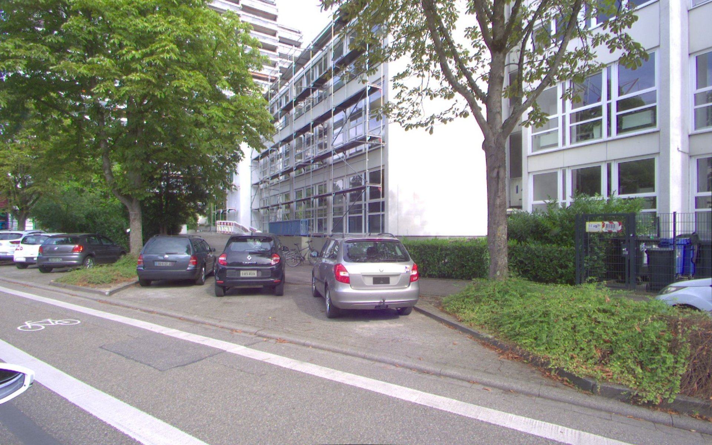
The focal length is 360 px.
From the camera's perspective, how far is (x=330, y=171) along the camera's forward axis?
19862mm

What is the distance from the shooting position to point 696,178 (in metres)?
13.5

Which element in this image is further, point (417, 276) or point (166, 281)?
point (166, 281)

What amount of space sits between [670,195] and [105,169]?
67.0ft

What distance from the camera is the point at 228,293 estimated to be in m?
9.43

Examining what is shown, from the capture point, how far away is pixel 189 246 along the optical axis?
1029 cm

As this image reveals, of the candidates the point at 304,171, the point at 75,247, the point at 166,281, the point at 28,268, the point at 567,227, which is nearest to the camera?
the point at 567,227

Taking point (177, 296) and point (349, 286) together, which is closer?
point (349, 286)

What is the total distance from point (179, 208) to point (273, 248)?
44.3 feet

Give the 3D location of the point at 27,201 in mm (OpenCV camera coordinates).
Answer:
(-19137, -1537, 21153)

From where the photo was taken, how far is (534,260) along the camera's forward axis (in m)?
10.2

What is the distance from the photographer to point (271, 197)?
26083mm

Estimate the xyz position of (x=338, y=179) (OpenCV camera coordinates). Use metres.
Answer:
(-0.99, -2.54, 19.37)

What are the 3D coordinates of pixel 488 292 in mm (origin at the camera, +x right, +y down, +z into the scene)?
(2340, 1070, 6450)

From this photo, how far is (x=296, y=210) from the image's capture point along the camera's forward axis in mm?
24522

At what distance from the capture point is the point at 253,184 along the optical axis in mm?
30605

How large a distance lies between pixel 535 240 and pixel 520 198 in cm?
849

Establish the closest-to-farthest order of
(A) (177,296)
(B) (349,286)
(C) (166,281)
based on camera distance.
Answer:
(B) (349,286)
(A) (177,296)
(C) (166,281)

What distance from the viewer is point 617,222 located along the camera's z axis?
11309 millimetres

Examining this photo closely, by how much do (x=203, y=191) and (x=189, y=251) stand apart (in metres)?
11.2

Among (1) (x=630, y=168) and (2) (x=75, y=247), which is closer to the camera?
(2) (x=75, y=247)

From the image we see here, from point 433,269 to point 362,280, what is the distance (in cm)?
623

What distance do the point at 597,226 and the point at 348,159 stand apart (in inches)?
454
